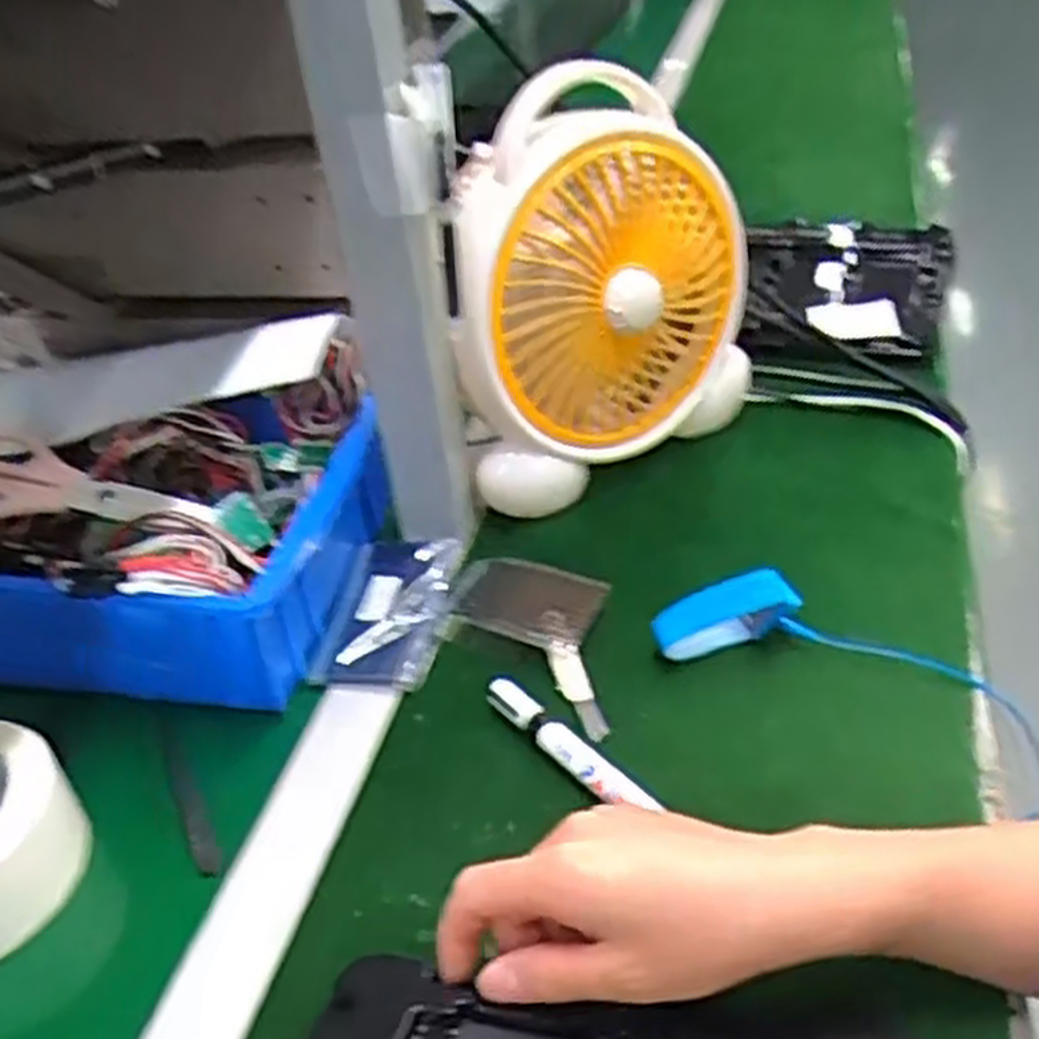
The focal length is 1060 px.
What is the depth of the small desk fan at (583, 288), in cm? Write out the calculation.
Endpoints: (557, 62), (568, 508)
Actual span ≈ 28.4 cm
Apparent span = √((568 - 557)² + (508 - 62)²) = 446 px
Distance = focal length · actual span / apparent span = 1060 · 28.4 / 446 = 67.5 cm
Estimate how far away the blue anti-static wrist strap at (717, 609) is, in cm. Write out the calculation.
Endpoints: (653, 638), (795, 591)
Actual span ≈ 8.0 cm
Apparent span = √((795 - 653)² + (638 - 591)²) = 150 px
Distance = focal length · actual span / apparent span = 1060 · 8.0 / 150 = 56.5 cm
